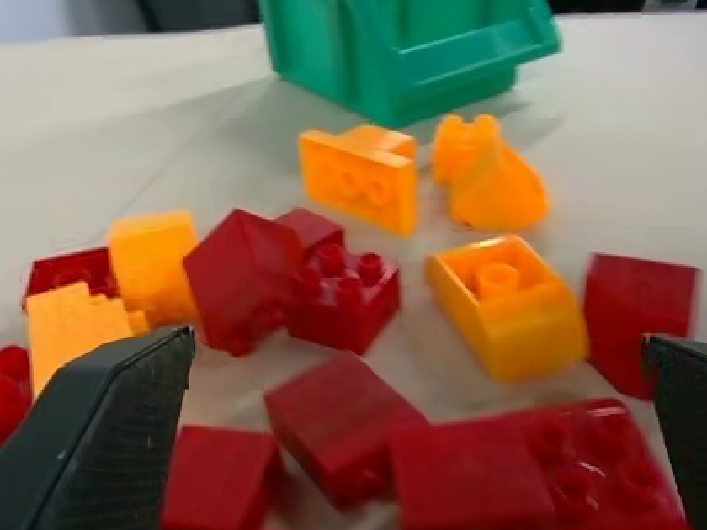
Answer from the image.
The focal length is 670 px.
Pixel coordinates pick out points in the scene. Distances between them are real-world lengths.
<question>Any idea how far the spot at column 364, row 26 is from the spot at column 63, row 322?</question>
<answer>25.4 cm</answer>
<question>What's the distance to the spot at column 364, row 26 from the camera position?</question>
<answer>It's 39.5 cm away.</answer>
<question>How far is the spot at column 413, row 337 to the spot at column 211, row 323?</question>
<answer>7.3 cm</answer>
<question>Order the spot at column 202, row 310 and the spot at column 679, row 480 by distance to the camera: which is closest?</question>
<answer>That would be the spot at column 679, row 480.</answer>
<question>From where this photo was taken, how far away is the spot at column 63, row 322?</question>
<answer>22.5 cm from the camera.</answer>
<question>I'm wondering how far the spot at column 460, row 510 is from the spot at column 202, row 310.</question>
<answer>About 12.7 cm apart.</answer>
